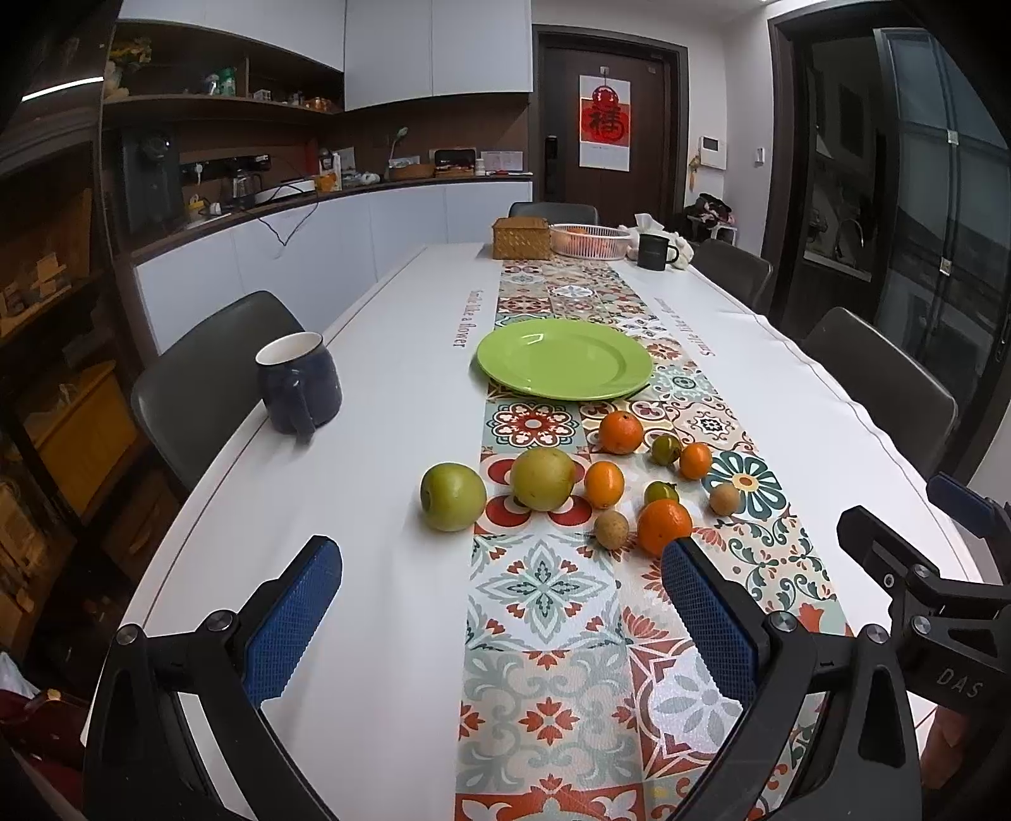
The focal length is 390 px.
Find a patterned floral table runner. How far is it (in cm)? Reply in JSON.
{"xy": [594, 711], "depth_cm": 17.4}
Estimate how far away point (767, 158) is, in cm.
131.8
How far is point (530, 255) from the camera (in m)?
1.003
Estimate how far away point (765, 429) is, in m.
0.382
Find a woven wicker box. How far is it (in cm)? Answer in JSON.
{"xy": [521, 237], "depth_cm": 97.3}
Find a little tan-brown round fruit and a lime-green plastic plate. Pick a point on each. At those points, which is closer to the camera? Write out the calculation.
Little tan-brown round fruit: at (612, 525), depth ≈ 25.9 cm
Lime-green plastic plate: at (570, 360), depth ≈ 49.4 cm
Compare the depths: 25.9 < 49.4
Closer to the camera: little tan-brown round fruit
